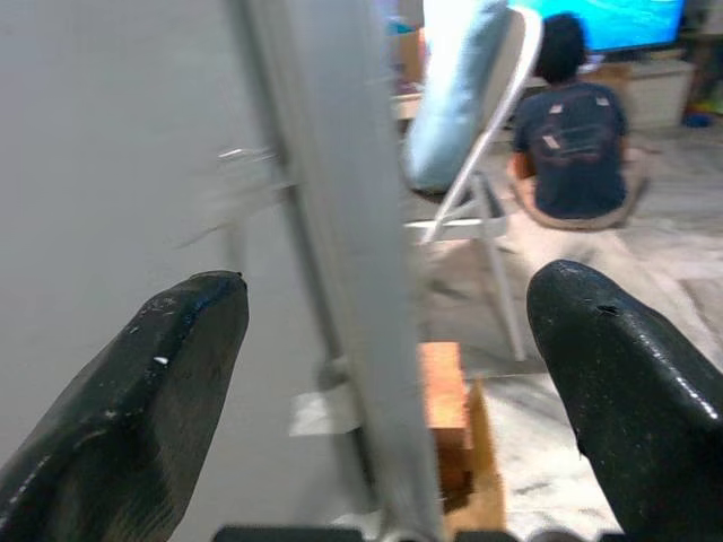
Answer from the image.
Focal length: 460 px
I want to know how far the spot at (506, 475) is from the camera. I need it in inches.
approximately 35.1in
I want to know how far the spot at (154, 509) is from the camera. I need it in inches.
approximately 2.5in
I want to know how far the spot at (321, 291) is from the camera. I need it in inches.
approximately 7.9in
